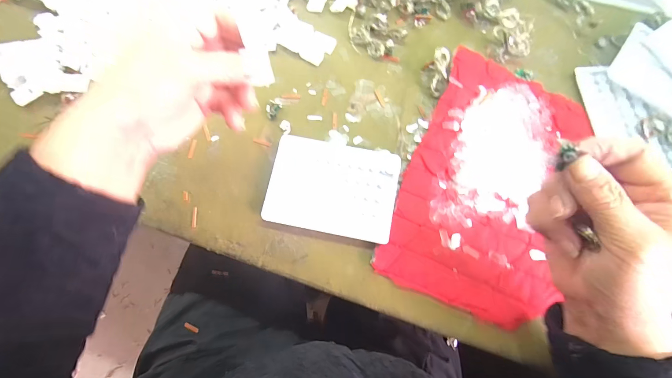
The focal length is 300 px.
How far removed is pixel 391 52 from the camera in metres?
0.369

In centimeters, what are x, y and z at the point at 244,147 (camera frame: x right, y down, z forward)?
(-10.4, -4.6, 34.1)

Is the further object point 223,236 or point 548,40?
point 548,40

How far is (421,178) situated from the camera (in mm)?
323

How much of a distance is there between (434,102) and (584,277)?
0.226 m

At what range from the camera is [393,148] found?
13.23 inches

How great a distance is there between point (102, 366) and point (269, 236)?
1046 millimetres

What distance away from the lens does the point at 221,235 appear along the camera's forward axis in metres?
0.312

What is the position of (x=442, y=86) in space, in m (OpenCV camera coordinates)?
(0.121, -0.117, 0.344)

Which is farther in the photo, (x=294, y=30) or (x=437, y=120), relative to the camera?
(x=294, y=30)

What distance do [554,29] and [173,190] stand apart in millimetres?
498

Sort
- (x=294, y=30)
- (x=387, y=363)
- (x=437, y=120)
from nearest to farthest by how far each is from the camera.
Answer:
(x=387, y=363) < (x=437, y=120) < (x=294, y=30)

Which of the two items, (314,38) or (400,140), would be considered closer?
(400,140)

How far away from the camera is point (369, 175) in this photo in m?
0.323

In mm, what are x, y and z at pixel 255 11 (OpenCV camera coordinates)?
(-99, -219, 373)

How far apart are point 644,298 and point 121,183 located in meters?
0.338

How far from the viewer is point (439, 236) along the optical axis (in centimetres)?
30.9

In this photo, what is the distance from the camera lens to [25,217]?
0.573 ft

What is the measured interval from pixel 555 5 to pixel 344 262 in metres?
0.424

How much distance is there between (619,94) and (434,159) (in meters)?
0.245

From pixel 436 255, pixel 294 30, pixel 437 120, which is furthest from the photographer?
pixel 294 30

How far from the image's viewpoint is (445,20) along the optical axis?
15.06 inches

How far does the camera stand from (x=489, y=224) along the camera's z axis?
0.312m
